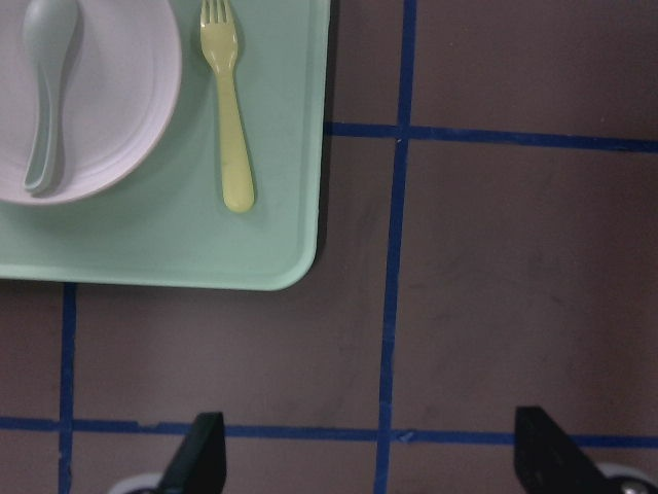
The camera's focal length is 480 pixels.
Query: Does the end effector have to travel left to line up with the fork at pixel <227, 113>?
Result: Yes.
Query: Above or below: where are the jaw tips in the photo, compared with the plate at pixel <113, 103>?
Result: Below.
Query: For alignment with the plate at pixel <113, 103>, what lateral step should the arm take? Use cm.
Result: 17.3 cm to the left.
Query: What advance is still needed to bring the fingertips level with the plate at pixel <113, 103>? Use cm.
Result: 20.2 cm.
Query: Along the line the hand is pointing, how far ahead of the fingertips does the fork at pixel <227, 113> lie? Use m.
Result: 0.205 m.
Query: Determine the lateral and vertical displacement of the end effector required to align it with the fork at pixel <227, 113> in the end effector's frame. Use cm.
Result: 9.0 cm to the left and 13.6 cm up.
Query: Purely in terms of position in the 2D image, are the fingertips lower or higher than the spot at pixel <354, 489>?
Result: Higher.
